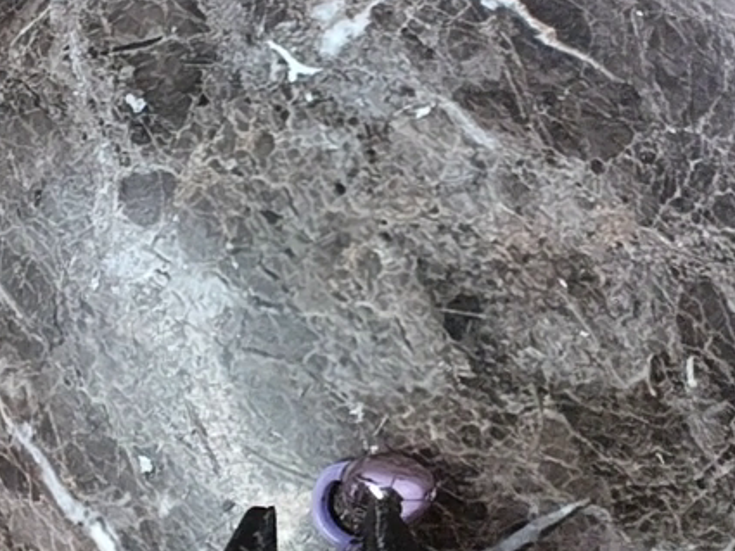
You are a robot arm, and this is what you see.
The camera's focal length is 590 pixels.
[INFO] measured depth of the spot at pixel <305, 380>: 12.8 cm
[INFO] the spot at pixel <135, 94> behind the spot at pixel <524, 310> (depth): 2.7 cm
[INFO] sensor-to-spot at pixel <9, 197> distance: 15.2 cm
